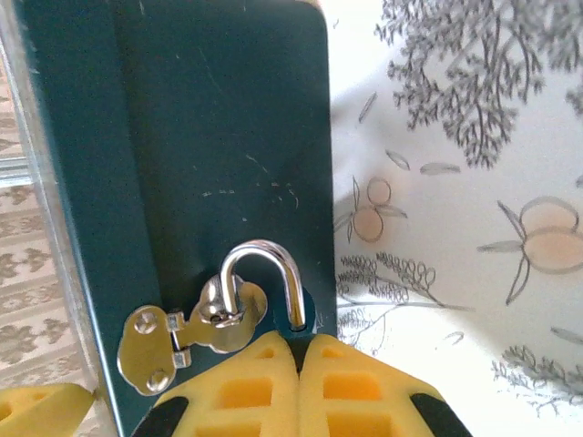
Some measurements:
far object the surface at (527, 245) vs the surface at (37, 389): surface at (37, 389)
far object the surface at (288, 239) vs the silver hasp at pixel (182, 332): surface at (288, 239)
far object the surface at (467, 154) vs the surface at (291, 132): surface at (291, 132)
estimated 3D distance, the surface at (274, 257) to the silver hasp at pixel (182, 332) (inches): 1.2
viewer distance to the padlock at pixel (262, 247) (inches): 3.2
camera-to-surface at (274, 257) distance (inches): 3.2
